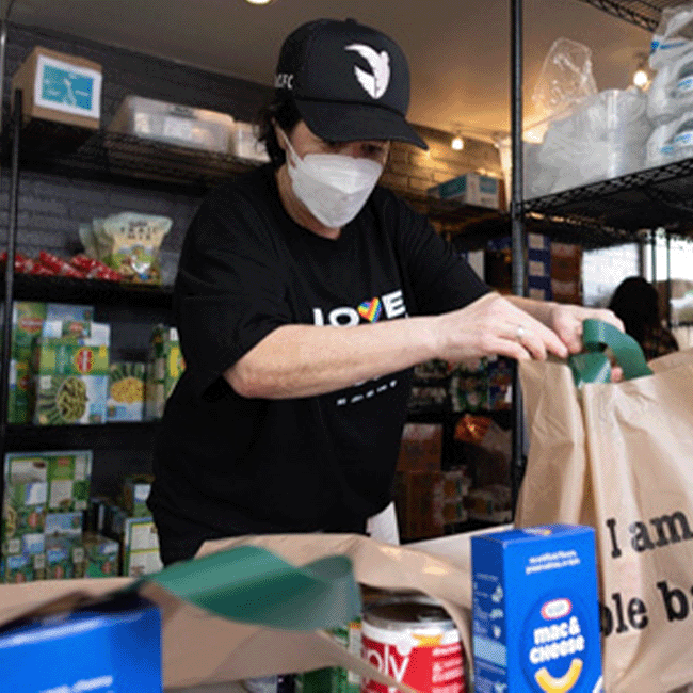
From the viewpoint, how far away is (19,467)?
100 inches

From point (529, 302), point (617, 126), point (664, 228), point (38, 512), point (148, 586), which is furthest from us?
point (38, 512)

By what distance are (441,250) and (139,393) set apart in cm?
176

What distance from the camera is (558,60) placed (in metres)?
1.87

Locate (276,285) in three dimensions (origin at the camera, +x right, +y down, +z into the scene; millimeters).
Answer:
(-100, -87, 1054)

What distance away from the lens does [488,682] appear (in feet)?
1.72

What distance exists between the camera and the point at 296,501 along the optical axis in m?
1.13

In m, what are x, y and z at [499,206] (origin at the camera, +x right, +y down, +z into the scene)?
(0.76, -0.70, 3.67)

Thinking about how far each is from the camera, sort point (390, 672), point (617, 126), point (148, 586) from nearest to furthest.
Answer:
point (148, 586), point (390, 672), point (617, 126)

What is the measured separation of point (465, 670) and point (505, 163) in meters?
2.55

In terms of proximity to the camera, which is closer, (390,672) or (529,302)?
(390,672)

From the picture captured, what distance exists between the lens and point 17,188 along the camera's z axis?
2629 millimetres

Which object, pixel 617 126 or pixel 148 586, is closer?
pixel 148 586

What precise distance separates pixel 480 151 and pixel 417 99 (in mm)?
794

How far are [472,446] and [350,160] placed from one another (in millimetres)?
2895

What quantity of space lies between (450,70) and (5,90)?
1901mm

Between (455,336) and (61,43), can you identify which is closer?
(455,336)

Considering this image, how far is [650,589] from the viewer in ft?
2.15

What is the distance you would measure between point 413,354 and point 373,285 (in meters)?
0.32

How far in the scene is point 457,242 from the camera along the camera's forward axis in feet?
13.4

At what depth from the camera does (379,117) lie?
1060mm

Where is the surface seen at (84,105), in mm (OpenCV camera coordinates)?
(-900, -831, 2541)

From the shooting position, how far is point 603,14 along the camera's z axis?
2.89m
